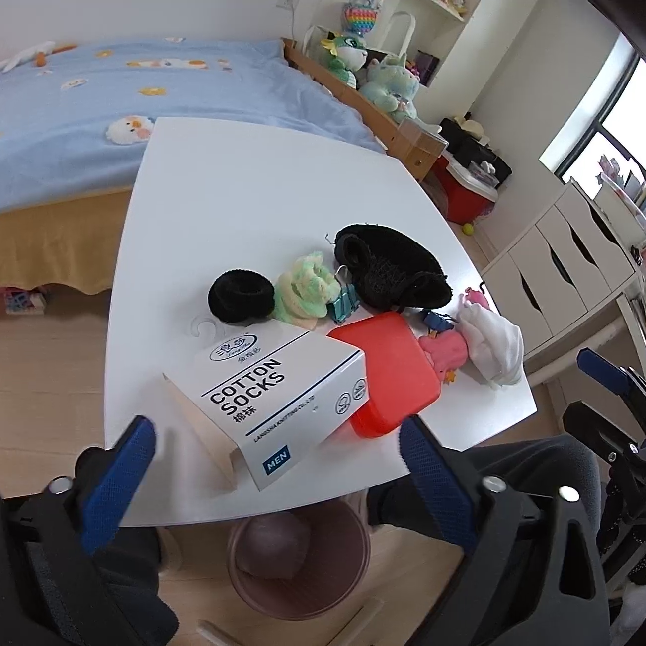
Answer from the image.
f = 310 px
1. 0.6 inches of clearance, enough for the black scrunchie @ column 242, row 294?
No
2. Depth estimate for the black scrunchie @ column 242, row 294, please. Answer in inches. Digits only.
6.1
